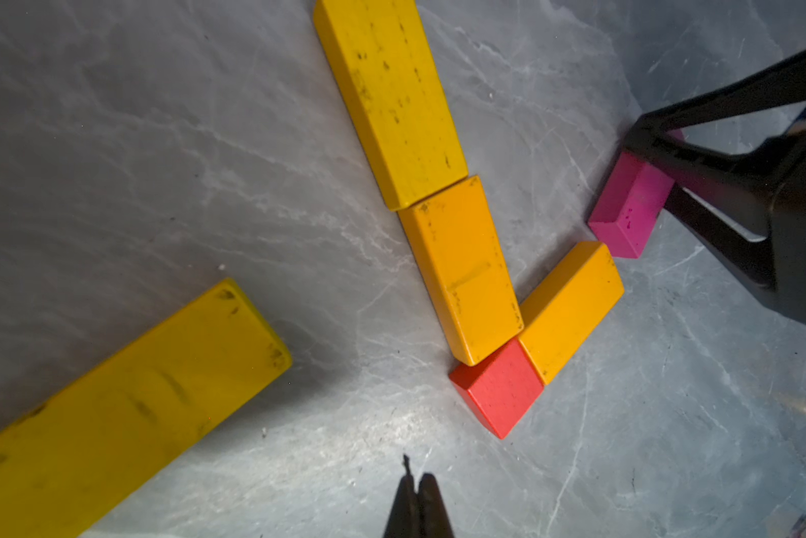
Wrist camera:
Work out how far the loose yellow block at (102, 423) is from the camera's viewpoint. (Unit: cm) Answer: About 8.4 centimetres.
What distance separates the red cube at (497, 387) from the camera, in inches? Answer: About 5.5 inches.
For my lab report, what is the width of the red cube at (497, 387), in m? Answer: About 0.033 metres.
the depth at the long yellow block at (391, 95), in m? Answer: About 0.106 metres.
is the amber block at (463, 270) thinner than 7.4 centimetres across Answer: Yep.
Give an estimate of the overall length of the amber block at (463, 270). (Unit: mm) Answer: About 60 millimetres.
